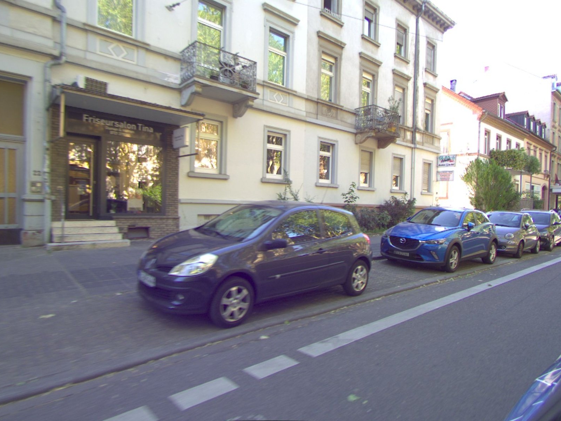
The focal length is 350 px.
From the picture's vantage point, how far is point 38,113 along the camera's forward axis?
25.7 ft

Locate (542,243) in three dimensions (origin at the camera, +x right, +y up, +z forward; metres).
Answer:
(9.84, -1.18, 13.47)

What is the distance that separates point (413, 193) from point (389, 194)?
2.38 m

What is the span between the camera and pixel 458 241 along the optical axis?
28.1ft

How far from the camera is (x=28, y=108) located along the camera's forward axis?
305 inches

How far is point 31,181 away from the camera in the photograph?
7783 millimetres

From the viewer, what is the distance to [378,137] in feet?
57.1

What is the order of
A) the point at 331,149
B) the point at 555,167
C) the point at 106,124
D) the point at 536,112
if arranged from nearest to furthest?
the point at 106,124
the point at 331,149
the point at 536,112
the point at 555,167

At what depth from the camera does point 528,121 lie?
34.9m

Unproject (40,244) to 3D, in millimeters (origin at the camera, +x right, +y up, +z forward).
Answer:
(-5564, -760, 7871)

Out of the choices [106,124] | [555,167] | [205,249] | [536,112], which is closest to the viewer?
[205,249]

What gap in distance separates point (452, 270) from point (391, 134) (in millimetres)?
9818

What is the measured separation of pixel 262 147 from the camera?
12.5m

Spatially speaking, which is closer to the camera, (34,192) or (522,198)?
(34,192)

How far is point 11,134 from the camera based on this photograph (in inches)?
303

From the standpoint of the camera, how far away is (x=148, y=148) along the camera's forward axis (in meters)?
11.4

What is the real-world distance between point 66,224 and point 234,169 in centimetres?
533

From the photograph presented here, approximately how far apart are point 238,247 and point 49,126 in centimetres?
660

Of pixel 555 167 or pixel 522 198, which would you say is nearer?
pixel 522 198

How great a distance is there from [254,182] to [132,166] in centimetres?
465

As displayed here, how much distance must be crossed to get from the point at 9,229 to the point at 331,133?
461 inches

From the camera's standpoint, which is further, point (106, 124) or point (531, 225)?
point (531, 225)

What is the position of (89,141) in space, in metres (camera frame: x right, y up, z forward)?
(-5.04, 1.76, 8.99)
